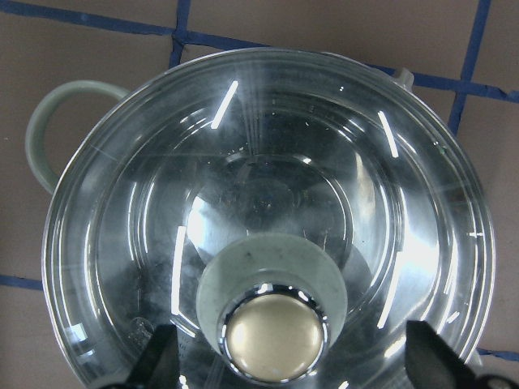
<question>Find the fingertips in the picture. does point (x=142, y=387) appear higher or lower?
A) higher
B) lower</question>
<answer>B)</answer>
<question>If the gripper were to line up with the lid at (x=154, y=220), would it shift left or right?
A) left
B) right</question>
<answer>A)</answer>
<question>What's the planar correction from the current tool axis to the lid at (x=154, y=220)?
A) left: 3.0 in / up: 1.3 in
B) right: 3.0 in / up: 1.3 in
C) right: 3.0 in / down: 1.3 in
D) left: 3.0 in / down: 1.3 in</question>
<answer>A)</answer>
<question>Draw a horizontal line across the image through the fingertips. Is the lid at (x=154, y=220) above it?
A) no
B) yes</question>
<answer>B)</answer>
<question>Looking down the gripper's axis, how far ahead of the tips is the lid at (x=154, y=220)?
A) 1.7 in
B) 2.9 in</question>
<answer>B)</answer>
